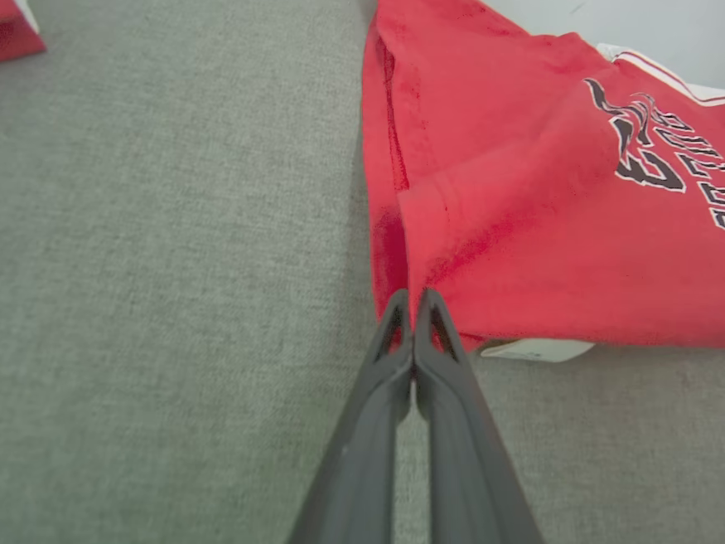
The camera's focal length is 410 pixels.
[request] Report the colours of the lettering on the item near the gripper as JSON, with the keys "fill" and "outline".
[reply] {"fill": "black", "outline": "white"}
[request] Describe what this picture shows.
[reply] A gripper's two dark jaws are at the edge of a red garment with black-and-white lettering, which lies on a grey-green surface.
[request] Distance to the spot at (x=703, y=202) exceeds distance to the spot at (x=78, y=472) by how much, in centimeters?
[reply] 9.8
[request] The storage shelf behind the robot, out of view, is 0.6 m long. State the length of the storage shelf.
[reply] 0.6 m
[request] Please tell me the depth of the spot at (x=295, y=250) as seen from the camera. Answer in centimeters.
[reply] 14.4
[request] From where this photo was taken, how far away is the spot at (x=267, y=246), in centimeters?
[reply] 14.3
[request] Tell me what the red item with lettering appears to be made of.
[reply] It appears to be made of soft fabric.
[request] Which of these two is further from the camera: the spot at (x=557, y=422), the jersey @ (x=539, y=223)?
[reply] jersey @ (x=539, y=223)
